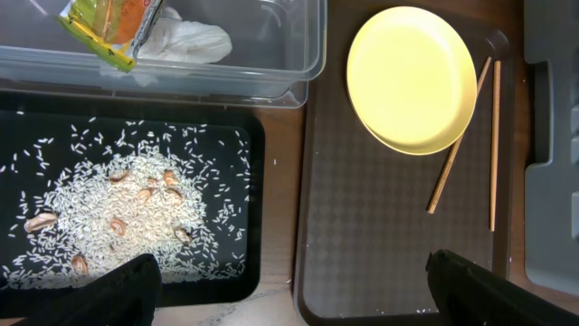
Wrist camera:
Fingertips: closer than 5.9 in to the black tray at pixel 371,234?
No
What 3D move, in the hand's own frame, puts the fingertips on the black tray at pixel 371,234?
3.9 in right, 6.5 in down and 8.5 in forward
